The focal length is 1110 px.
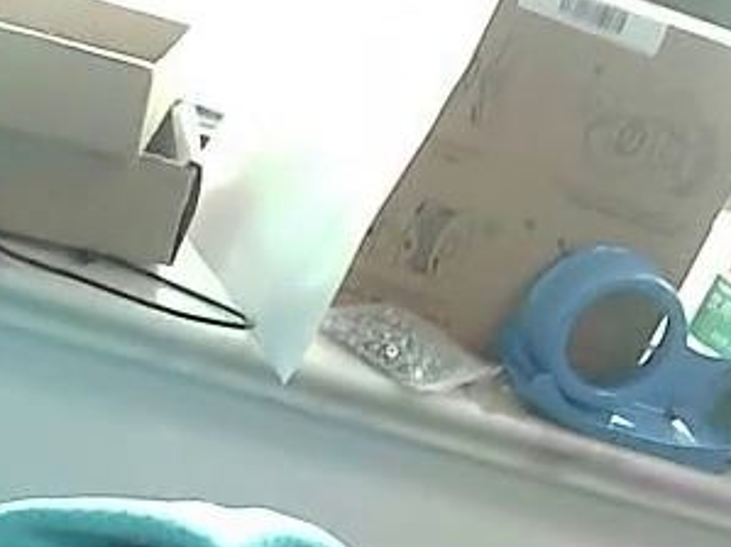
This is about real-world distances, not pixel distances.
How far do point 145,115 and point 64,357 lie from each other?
0.393 feet

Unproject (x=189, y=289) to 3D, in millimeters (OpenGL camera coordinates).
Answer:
(-87, -8, -546)

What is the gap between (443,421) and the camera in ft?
1.785

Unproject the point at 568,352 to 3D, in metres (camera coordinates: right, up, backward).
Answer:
(0.105, -0.042, -0.588)

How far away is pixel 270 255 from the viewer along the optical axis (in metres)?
0.535

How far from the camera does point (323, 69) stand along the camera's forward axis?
56.9 centimetres

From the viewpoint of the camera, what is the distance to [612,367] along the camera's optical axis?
1.973ft

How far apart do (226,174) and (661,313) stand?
242mm

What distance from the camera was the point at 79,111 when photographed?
0.506 meters

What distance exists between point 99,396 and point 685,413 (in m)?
0.301

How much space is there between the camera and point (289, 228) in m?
0.527

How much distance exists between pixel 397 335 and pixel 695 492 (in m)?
0.169

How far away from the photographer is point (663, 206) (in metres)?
0.596

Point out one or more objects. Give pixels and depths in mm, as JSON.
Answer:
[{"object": "blue tape dispenser", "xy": [639, 362], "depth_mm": 600}]

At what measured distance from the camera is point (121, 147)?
51.4 centimetres
